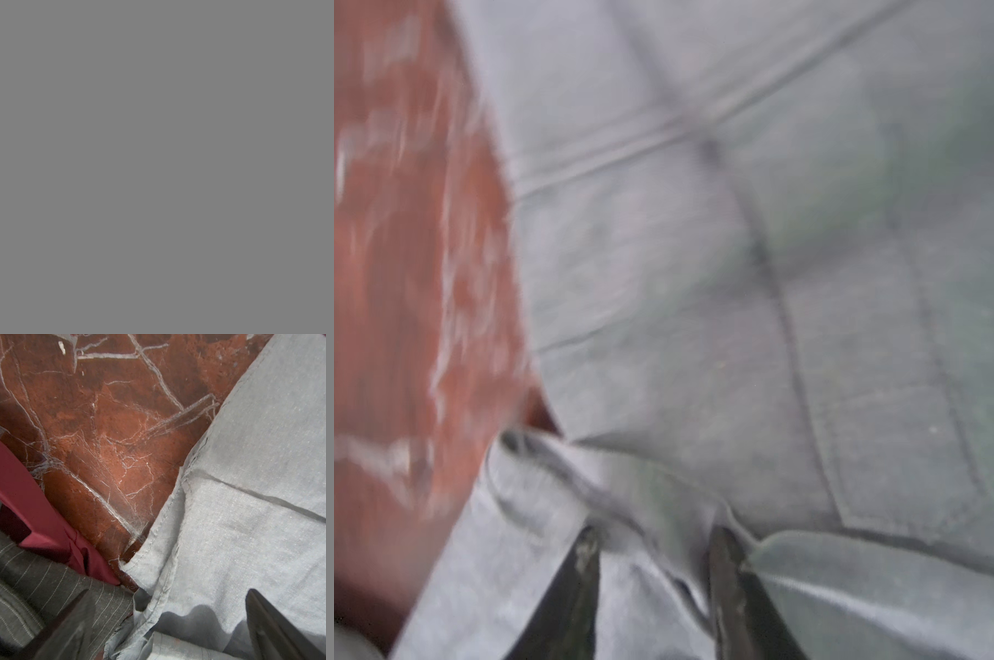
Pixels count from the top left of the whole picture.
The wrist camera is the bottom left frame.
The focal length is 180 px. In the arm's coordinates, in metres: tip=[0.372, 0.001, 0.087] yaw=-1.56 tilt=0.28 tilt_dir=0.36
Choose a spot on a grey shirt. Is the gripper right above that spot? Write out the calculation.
Grey shirt: pixel (304, 474)
Where the gripper would land: (174, 550)
Offset right in the image ~ 0.104 m
Offset up in the image ~ 0.055 m
Image right, in the arm's axes = (cos(yaw), sin(yaw)) = (cos(-1.56), sin(-1.56)) = (0.011, -1.000)
Image up, in the arm's axes = (-sin(yaw), cos(yaw)) = (1.000, 0.011)
Move = offset right * image right + offset up * image up = 0.104 * (0.011, -1.000) + 0.055 * (1.000, 0.011) = (0.056, -0.103) m
New position = tip + move = (0.372, 0.001) + (0.056, -0.103) = (0.428, -0.102) m
Distance to move = sqrt(0.056**2 + (-0.103)**2) = 0.117 m
Lined up (within 0.02 m)? 0.117 >= 0.02, so no
